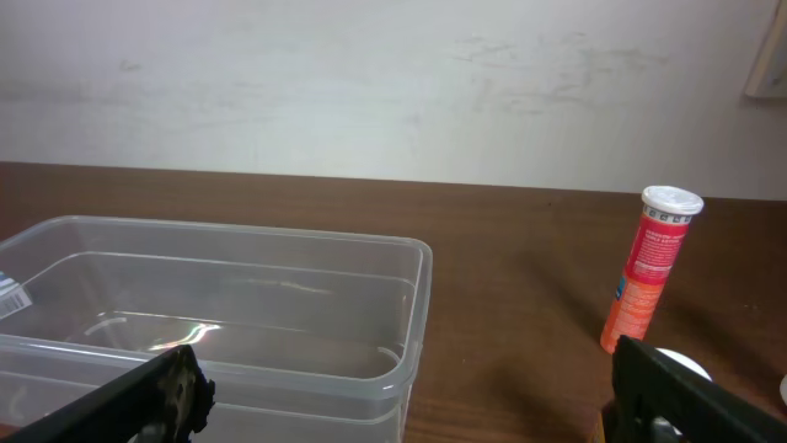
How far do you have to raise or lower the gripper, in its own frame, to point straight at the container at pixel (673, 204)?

It's 0.024 metres down in the gripper's frame.

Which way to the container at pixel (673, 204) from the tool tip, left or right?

Right, no doubt.

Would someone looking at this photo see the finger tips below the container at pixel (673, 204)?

Yes.

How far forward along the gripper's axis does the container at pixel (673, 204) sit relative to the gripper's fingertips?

Close to 0.161 metres.

